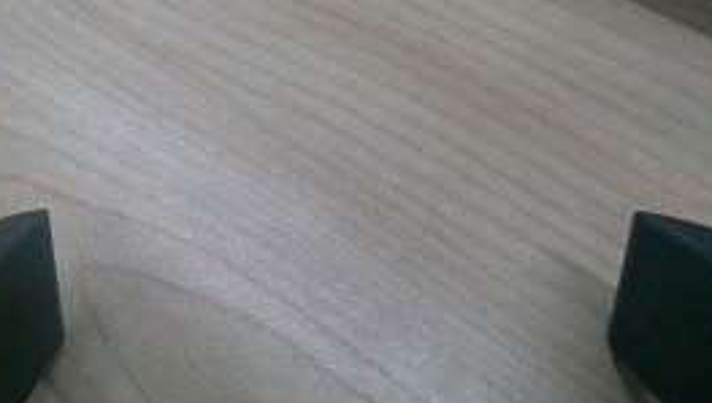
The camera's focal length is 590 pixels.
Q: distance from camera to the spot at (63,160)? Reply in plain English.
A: Roughly 8.1 centimetres from the viewpoint.
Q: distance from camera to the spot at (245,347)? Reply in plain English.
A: Roughly 7.2 centimetres from the viewpoint.
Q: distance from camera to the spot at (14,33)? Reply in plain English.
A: Roughly 9.1 centimetres from the viewpoint.
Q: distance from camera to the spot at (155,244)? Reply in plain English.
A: Roughly 7.6 centimetres from the viewpoint.
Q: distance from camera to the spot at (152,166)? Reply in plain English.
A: Roughly 8.1 centimetres from the viewpoint.
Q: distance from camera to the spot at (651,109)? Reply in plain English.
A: Roughly 9.4 centimetres from the viewpoint.
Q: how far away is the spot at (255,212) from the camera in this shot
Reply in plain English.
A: The spot at (255,212) sits about 8.0 centimetres away.
